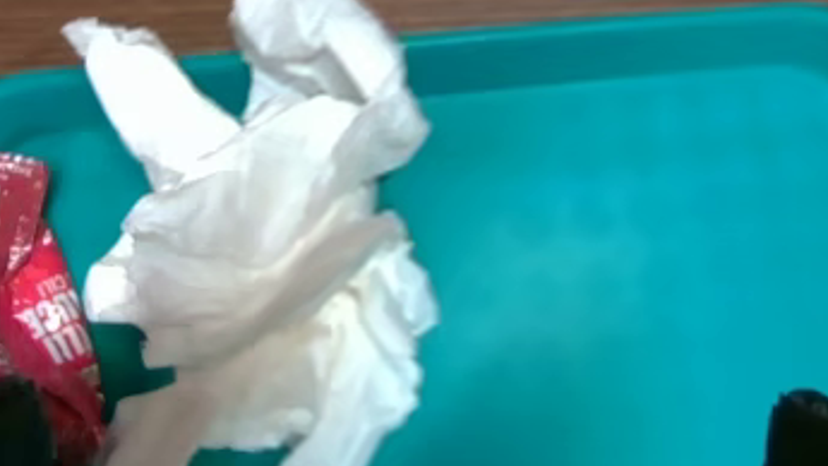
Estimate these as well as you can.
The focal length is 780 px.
the teal tray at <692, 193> distance from fingertips: 6.0 in
the white napkin at <260, 272> lateral side vs the fingertips: left
tool tip to the white napkin at <260, 272> along axis: 2.7 in
